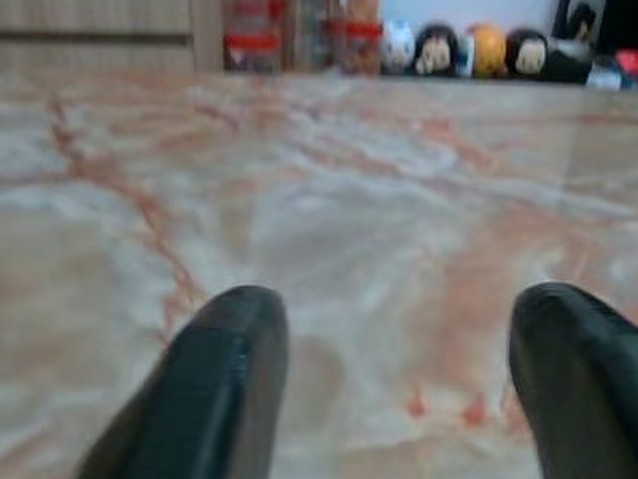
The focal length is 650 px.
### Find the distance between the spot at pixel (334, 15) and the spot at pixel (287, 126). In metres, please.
Approximately 0.86 m

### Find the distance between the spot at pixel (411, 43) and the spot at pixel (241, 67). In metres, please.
Approximately 0.46 m

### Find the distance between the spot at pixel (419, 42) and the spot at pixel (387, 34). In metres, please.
Approximately 0.08 m

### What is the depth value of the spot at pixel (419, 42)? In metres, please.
Approximately 1.56 m

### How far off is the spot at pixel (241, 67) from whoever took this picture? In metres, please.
Approximately 1.30 m

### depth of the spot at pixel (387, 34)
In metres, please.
Approximately 1.54 m

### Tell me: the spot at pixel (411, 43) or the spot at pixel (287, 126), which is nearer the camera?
The spot at pixel (287, 126)

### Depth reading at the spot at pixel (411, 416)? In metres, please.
Approximately 0.26 m

